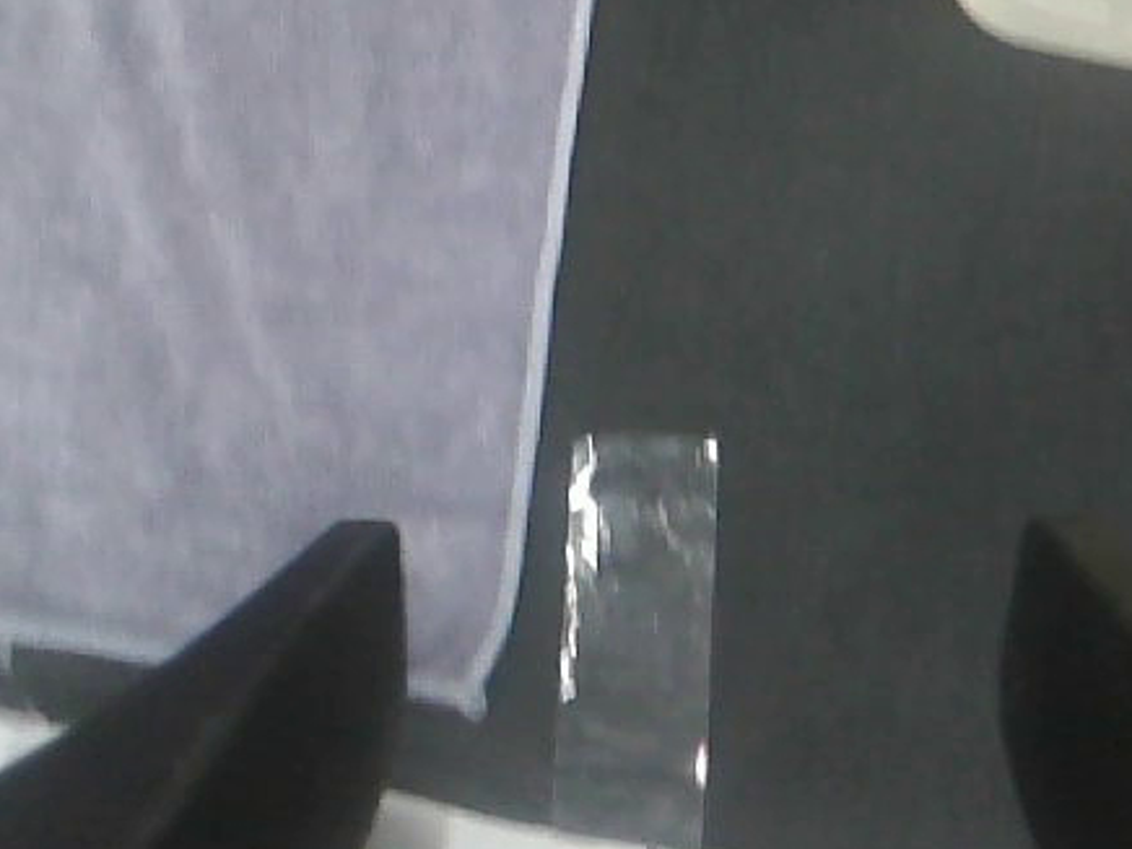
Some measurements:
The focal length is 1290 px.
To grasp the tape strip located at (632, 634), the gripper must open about 4.4 centimetres.
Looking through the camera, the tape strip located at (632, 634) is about 38.8 centimetres away.
